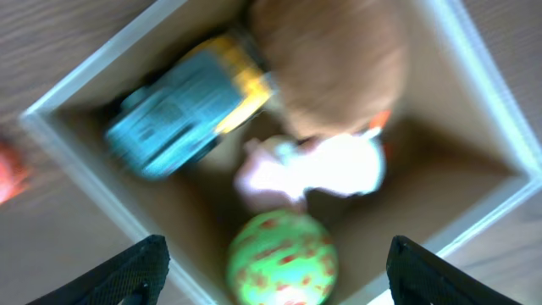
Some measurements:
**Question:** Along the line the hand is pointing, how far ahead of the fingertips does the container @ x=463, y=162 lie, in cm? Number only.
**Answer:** 9.9

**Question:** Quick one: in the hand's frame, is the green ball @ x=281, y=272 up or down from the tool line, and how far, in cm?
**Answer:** down 5.4

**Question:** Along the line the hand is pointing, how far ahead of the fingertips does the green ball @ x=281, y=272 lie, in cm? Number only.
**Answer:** 3.6

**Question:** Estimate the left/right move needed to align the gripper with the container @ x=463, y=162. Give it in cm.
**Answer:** right 13.6

